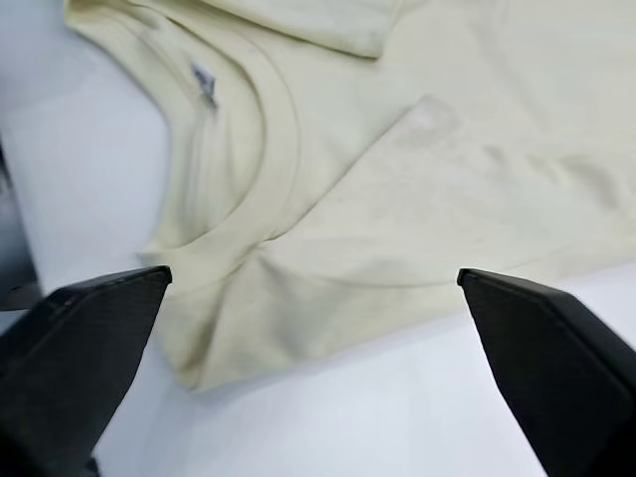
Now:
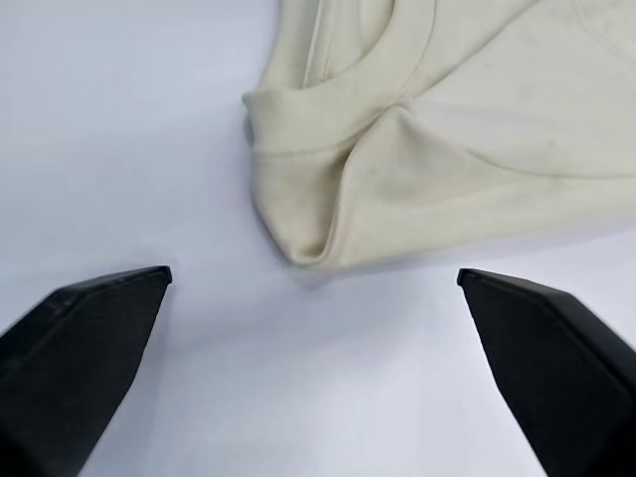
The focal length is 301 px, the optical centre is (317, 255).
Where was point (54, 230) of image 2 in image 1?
hidden
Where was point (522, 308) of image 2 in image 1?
on the gripper
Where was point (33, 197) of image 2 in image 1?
hidden
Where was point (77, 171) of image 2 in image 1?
hidden
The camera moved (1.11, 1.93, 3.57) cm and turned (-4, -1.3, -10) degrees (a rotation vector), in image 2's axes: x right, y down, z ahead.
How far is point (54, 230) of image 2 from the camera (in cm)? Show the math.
Same point in image 1: hidden, so can't triangulate
Depth by eye: about 9.8 cm
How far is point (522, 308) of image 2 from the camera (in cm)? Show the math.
Same point in image 1: it moves with the camera, so can't triangulate
Depth by eye: about 6.9 cm
